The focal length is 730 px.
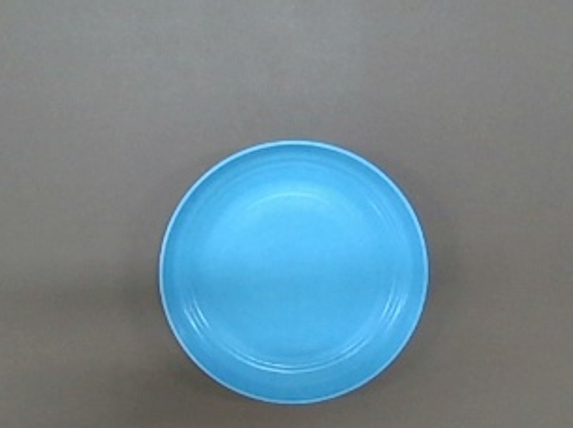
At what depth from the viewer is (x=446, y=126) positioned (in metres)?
0.555

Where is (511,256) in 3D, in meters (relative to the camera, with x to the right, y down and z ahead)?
(0.175, 0.033, 0.570)

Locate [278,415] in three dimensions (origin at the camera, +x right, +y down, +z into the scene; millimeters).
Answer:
(-6, 160, 572)

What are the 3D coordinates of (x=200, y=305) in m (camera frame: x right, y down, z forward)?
(-0.066, 0.069, 0.547)

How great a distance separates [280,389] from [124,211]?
0.180 meters

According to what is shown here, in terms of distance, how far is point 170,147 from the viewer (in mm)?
544

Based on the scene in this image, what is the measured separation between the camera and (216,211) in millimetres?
542

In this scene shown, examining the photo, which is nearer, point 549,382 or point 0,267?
point 0,267

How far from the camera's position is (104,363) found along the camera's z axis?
55.8 centimetres

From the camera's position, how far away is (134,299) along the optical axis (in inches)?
21.83

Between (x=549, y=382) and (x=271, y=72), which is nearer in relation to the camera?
(x=271, y=72)

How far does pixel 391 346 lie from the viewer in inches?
21.59

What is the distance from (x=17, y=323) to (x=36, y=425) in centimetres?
8.3

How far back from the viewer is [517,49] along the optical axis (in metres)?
0.552

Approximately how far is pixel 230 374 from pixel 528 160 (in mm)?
280

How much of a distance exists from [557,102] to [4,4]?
0.415 m

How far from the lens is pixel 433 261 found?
1.857 ft

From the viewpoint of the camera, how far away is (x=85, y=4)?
1.733 feet

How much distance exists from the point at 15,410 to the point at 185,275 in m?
0.175

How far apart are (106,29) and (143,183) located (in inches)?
4.53

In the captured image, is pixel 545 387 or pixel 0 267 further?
pixel 545 387
